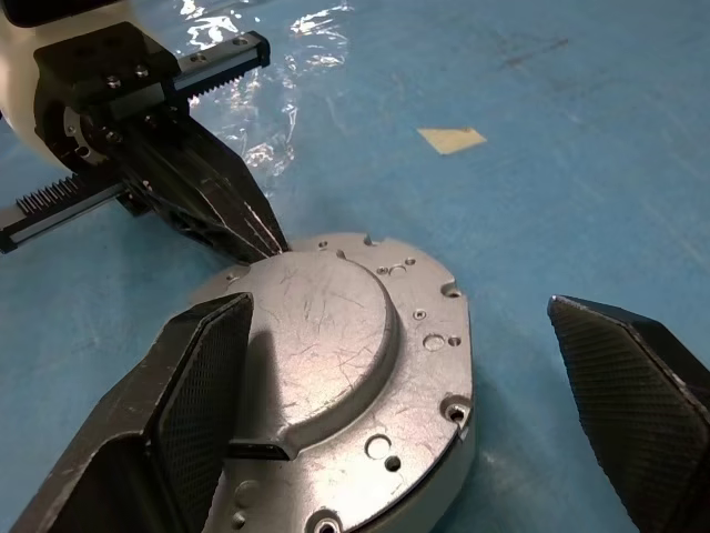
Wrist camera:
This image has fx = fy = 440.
Give me the range from the camera to the spot at pixel column 273, row 310. [cm] Answer in JSON. -> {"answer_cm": 11.2}
Distance from camera: which is greater, the spot at pixel column 437, row 395 or the spot at pixel column 604, row 178? Answer in JSON. -> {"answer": "spot at pixel column 604, row 178"}
Guess how far the spot at pixel column 588, row 60 is from the lens. [cm] Answer in JSON. -> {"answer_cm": 25.1}
Let me know the depth of the spot at pixel column 290, row 373. [cm] Answer in JSON. -> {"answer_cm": 9.7}
